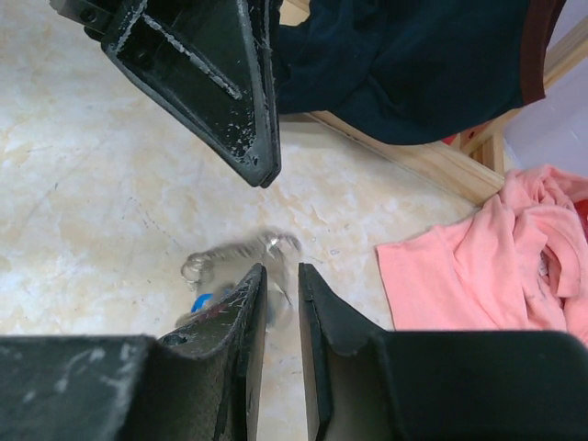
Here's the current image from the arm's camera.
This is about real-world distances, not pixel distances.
[INFO] distance from pixel column 43, row 243 to pixel column 294, row 287: 20.6 cm
[INFO] closest between pixel column 189, row 147 and pixel column 14, row 175: pixel column 14, row 175
[INFO] camera-nearest of pixel column 43, row 243 and pixel column 355, row 168: pixel column 43, row 243
[INFO] pixel column 294, row 287 camera distance: 33.1 cm
[INFO] nearer to lens (pixel column 225, row 137 / pixel column 434, row 269): pixel column 225, row 137
[INFO] pixel column 434, row 269 ↔ pixel column 225, row 137 distance: 30.8 cm
